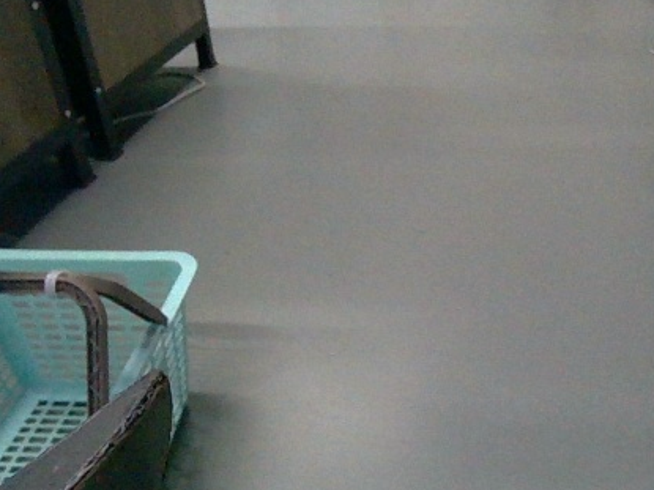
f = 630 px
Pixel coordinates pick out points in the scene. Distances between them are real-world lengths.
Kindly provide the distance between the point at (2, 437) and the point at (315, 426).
~36.6 centimetres
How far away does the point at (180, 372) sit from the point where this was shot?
~70.9 centimetres
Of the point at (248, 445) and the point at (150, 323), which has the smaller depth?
the point at (150, 323)
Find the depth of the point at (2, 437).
~75.8 centimetres
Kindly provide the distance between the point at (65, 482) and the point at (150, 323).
~58.0 centimetres
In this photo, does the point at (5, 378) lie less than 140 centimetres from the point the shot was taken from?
yep
